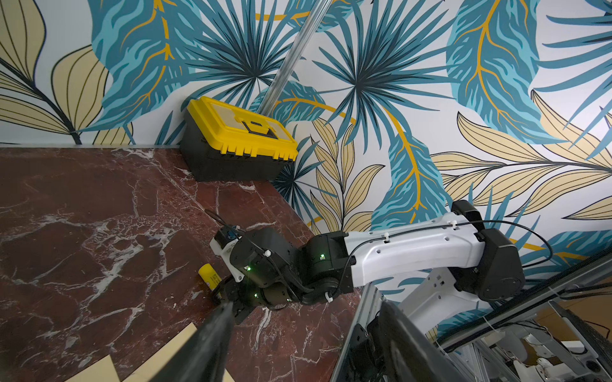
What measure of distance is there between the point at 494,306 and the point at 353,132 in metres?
0.666

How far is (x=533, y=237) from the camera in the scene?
22.78 inches

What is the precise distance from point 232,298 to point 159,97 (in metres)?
0.518

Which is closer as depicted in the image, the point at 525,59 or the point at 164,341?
the point at 164,341

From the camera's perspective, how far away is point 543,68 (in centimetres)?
51.5

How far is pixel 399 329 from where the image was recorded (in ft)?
0.251

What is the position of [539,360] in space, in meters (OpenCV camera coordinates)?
(1.068, 0.726, 0.973)

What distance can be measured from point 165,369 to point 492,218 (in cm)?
79.8

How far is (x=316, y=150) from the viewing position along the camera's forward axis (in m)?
0.822

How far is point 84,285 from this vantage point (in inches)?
12.93

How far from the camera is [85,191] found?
0.420m

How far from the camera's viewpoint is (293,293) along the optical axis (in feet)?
1.027

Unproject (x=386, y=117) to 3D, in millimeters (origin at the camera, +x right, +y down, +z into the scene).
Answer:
(263, -219, 691)

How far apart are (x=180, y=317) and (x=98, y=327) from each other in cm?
10.7

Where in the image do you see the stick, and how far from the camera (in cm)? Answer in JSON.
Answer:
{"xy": [209, 274], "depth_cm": 44.0}

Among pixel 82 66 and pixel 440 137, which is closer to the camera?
pixel 82 66

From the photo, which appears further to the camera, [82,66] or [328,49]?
[328,49]

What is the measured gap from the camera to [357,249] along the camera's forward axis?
0.318 meters
